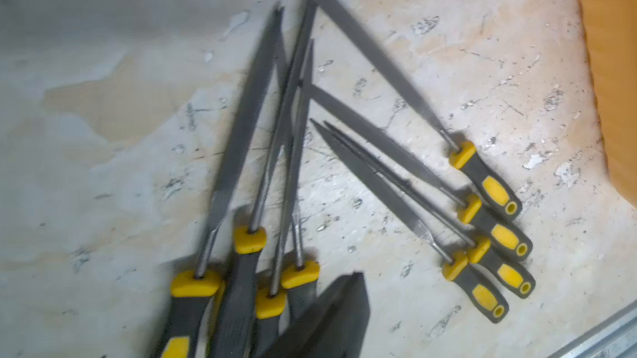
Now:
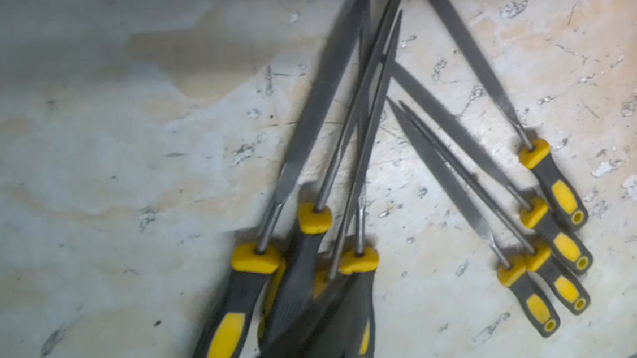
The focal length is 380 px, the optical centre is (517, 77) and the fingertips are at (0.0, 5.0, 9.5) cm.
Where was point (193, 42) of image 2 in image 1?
[111, 89]
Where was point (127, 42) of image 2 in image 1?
[42, 96]
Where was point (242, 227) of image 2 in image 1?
[179, 256]
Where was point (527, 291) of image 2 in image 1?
[472, 282]
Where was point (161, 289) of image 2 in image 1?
[102, 325]
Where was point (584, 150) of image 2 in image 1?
[513, 145]
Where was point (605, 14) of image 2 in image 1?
[516, 20]
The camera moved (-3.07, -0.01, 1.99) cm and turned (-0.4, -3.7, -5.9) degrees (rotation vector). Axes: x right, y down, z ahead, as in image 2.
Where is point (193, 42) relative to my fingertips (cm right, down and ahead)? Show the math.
In image 1: (111, 89)
Lens distortion: small
Corrected for the turn = (111, 89) rotated by (0.4, 3.7, 5.9) degrees = (161, 48)
Disparity in x = 161 − 193 = -32 px
Pixels from centre = 161 − 517 = -356 px
Depth = (focal length × move right − pixels from centre × move ahead) / disparity = (380 × (-3.07) − (-356) × 1.99) / (-32) = (-1166.6 − (-708.44)) / (-32) = -458.16 / (-32) = 14.3 cm
Right of the camera = (x − centre x) × depth / focal length = (193 − 517) × 14.3 / 380 = -12.2 cm
Down from the camera = (y − centre y) × depth / focal length = (42 − 77) × 14.3 / 380 = -1.3 cm
From the fingertips = (right, down, depth) − fingertips = (-12.2, -1.3, 14.3) − (0.0, 5.0, 9.5) = (-12.2, -6.3, 4.8) cm
If I closed now, would that point be between the fingertips? no
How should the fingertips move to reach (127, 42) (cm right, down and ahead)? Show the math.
In image 1: (42, 96)
Lens distortion: small
Corrected for the turn = (42, 96) rotated by (0.4, 3.7, 5.9) degrees = (101, 48)
Disparity in x = 101 − 127 = -26 px
Pixels from centre = 101 − 517 = -416 px
Depth = (focal length × move right − pixels from centre × move ahead) / disparity = (380 × (-3.07) − (-416) × 1.99) / (-26) = (-1166.6 − (-827.84)) / (-26) = -338.76 / (-26) = 13.0 cm
Right of the camera = (x − centre x) × depth / focal length = (127 − 517) × 13.0 / 380 = -13.3 cm
Down from the camera = (y − centre y) × depth / focal length = (42 − 77) × 13.0 / 380 = -1.2 cm
From the fingertips = (right, down, depth) − fingertips = (-13.3, -1.2, 13.0) − (0.0, 5.0, 9.5) = (-13.3, -6.2, 3.5) cm
If I closed now, would that point be between the fingertips? no
